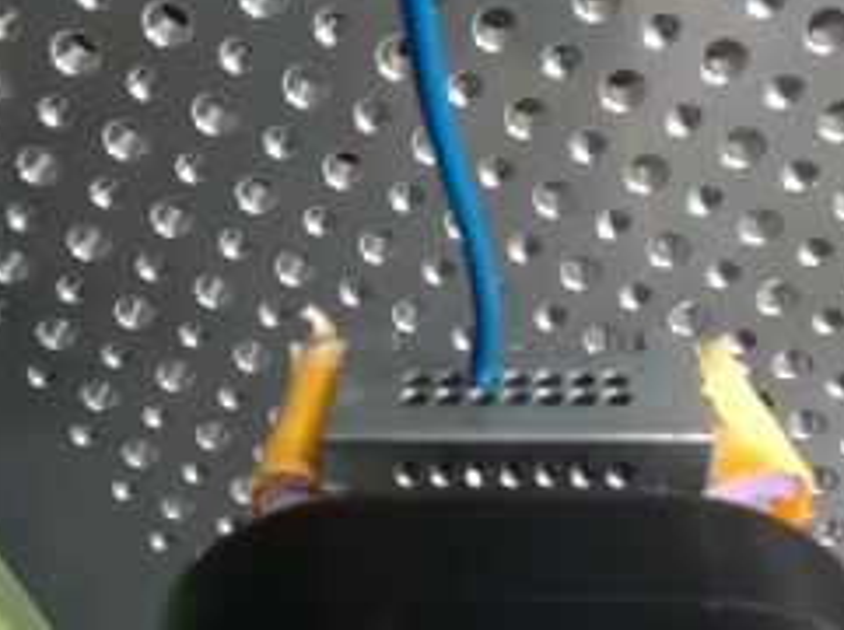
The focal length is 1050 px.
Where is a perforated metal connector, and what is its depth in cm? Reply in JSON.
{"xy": [586, 425], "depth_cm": 11.1}
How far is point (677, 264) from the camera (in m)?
0.23
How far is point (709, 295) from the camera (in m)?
0.24
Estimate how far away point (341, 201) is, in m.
0.23
